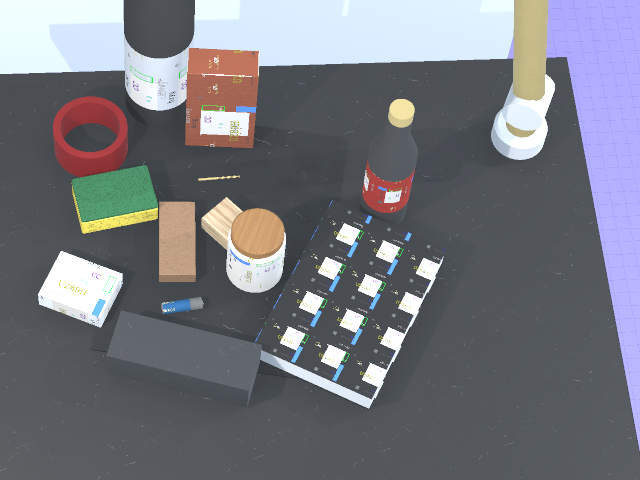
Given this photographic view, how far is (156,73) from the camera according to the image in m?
2.441

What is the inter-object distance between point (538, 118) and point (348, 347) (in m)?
0.392

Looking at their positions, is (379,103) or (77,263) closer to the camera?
(77,263)

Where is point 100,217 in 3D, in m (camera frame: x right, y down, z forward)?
(-0.275, -0.028, 2.433)

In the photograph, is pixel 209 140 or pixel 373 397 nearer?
pixel 373 397

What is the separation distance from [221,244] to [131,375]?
0.219 metres

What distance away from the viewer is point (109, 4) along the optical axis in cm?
288.4

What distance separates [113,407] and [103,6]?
30.56 inches

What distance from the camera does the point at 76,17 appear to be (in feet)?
9.529

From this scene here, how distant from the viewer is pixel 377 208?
2.457m

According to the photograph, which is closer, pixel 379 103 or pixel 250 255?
pixel 250 255

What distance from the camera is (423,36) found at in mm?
3026

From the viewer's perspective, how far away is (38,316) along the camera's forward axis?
2.397 meters

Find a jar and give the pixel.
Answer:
[256, 250]

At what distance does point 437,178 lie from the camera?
254.2 cm

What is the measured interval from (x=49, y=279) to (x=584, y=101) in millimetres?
1435

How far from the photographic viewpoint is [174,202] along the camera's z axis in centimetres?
246.7

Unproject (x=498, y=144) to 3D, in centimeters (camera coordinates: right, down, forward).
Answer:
(23.5, -12.6, 255.6)
